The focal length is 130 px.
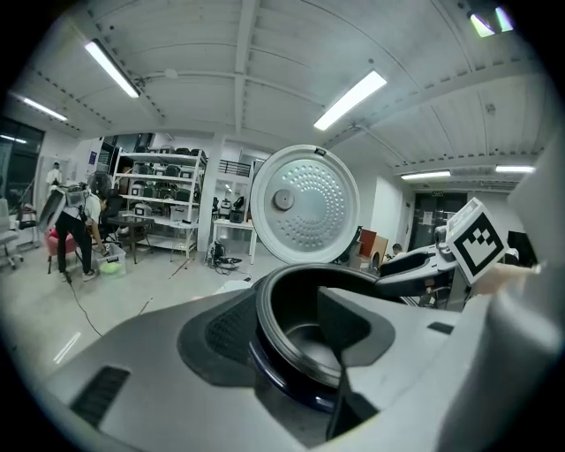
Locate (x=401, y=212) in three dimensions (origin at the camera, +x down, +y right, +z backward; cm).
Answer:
(-38.1, 355.0, -335.2)

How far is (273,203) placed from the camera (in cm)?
26.4

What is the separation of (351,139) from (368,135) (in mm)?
382

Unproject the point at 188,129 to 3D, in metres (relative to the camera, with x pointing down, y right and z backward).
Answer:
(-2.089, -2.126, -2.159)

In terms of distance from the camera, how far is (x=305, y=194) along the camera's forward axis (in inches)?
11.18

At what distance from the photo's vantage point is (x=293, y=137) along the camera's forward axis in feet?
9.051

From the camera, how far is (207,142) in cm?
407.8

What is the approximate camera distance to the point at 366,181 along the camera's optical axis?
3.136 meters

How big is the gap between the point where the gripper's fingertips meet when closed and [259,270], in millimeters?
2340

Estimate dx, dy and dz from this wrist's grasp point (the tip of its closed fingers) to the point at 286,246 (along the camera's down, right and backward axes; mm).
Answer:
(-7, -7, -165)

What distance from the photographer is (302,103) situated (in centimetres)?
169.6

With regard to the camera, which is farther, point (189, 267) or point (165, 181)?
point (165, 181)

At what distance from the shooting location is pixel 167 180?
6.505ft

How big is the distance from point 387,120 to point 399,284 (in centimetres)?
246.0

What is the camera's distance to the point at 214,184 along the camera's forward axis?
99.95 inches

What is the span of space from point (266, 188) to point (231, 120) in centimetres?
313.0

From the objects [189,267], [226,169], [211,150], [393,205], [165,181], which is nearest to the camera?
[189,267]

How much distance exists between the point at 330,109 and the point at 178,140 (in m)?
5.515

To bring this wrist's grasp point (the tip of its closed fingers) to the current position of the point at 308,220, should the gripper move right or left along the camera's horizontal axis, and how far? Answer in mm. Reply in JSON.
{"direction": "right", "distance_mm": 42}

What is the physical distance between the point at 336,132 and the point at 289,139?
1145 mm

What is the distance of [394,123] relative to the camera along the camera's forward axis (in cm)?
151.6

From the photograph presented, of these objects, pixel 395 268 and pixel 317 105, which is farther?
pixel 317 105

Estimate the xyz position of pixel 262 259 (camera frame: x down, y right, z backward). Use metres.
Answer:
(0.746, -0.488, -2.735)

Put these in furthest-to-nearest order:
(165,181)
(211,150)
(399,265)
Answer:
1. (211,150)
2. (165,181)
3. (399,265)

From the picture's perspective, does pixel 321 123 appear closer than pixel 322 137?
Yes

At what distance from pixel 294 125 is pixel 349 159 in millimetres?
1818

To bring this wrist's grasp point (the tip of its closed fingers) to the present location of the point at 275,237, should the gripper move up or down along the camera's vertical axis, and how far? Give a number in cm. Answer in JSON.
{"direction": "up", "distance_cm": 2.7}
